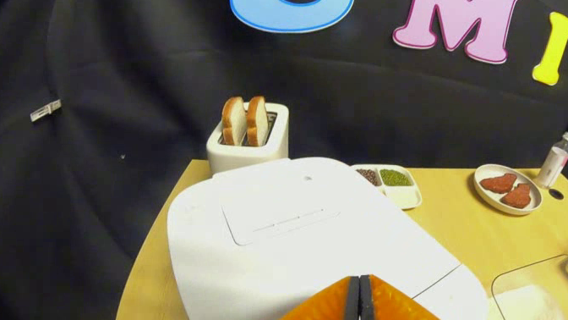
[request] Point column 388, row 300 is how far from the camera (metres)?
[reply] 0.108 metres
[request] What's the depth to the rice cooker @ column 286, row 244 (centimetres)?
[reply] 20.2 centimetres
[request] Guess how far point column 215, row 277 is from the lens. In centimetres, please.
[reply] 17.8 centimetres
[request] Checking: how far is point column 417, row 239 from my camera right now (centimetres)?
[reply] 19.4 centimetres
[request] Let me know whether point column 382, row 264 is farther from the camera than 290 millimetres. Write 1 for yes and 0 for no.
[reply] 0
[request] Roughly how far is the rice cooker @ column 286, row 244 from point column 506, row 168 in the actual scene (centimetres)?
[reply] 72.4 centimetres
